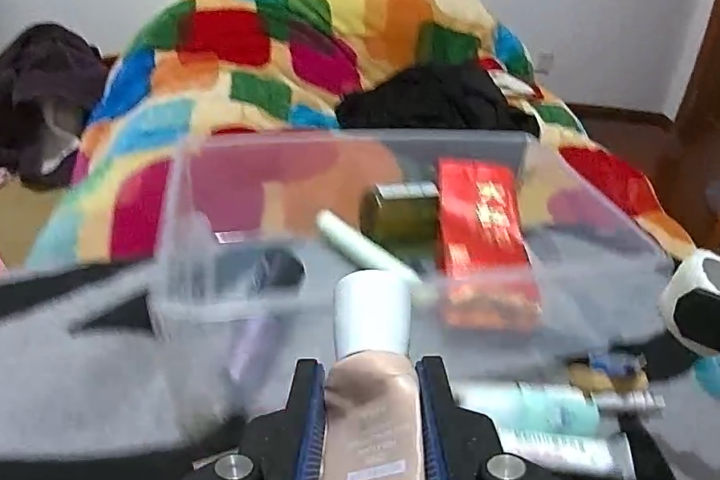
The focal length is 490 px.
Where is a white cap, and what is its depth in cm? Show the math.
Location: (373, 301)
Opposite edges: (334, 315), (410, 315)
Apparent span = 410 - 334 = 76 px
True span ≈ 2.0 cm
Depth = focal length * true span / apparent span = 490 * 2.0 / 76 = 12.9 cm
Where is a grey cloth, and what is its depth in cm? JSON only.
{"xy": [30, 388], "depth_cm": 20.4}
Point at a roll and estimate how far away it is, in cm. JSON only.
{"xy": [703, 269], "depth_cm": 15.7}
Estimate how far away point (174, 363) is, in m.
0.185
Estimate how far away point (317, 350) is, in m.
0.206
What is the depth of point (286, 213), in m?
0.337
